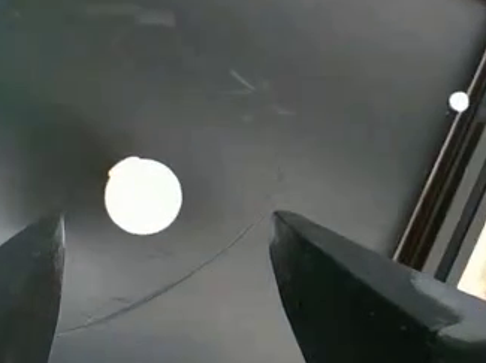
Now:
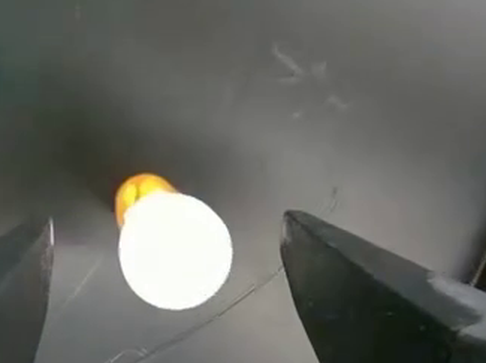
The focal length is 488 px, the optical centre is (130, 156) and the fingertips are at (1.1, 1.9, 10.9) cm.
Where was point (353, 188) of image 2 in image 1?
[294, 178]
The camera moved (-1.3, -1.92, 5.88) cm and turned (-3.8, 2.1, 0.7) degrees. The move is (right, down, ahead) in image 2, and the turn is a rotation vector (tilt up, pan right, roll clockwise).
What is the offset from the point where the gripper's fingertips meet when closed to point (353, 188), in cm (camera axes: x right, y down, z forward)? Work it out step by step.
In image 1: (294, 178)
Lens distortion: small
Corrected for the turn = (294, 178) rotated by (3.8, -2.1, -0.7) degrees = (274, 144)
Parallax in x = 274 - 353 = -79 px
Pixels from centre = 274 - 130 = 144 px
Depth = (focal length × move right - pixels from centre × move ahead) / parallax = (488 × (-1.3) - 144 × 5.88) / (-79) = (-634.4 - 846.72) / (-79) = -1481.12 / (-79) = 18.7 cm
Right of the camera = (x - centre x) × depth / focal length = (353 - 130) × 18.7 / 488 = 8.5 cm
Down from the camera = (y - centre y) × depth / focal length = (188 - 156) × 18.7 / 488 = 1.2 cm
From the fingertips = (right, down, depth) - fingertips = (8.5, 1.2, 18.7) - (1.1, 1.9, 10.9) = (7.4, -0.7, 7.8) cm
Between the fingers? no
